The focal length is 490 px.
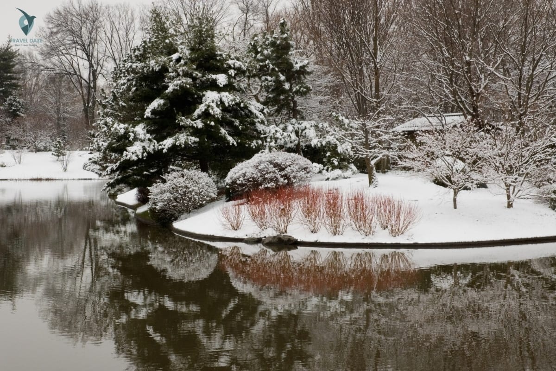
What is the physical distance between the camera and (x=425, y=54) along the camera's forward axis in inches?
1112

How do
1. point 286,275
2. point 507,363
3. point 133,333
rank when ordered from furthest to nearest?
point 286,275 → point 133,333 → point 507,363

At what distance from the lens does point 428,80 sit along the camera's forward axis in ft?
78.0

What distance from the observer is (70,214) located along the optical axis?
21938 mm

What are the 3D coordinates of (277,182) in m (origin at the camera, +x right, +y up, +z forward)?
(-0.03, 0.13, 17.92)

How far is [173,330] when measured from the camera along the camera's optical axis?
22.8ft

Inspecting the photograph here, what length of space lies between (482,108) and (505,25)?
5810mm

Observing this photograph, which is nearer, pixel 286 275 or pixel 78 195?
pixel 286 275

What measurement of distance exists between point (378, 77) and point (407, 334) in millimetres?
14923

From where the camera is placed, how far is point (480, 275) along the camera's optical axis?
1021 centimetres

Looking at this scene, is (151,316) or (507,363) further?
(151,316)

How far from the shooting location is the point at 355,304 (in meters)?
8.17

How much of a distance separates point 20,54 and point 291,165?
60619mm

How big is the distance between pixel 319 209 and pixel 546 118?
35.4ft

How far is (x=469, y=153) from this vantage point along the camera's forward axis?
16.0m

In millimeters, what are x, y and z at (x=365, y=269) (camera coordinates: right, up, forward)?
(1960, -1877, 11039)

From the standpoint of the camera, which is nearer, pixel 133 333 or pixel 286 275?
pixel 133 333

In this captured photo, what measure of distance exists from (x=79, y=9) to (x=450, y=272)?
55.3 m

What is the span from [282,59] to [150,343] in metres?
20.1

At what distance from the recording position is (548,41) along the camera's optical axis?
17.3 meters

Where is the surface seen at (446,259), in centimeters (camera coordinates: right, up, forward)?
(410, -180, 1193)

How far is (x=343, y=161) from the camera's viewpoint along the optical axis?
23.6 m

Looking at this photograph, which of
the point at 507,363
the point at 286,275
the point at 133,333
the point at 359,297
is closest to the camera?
the point at 507,363
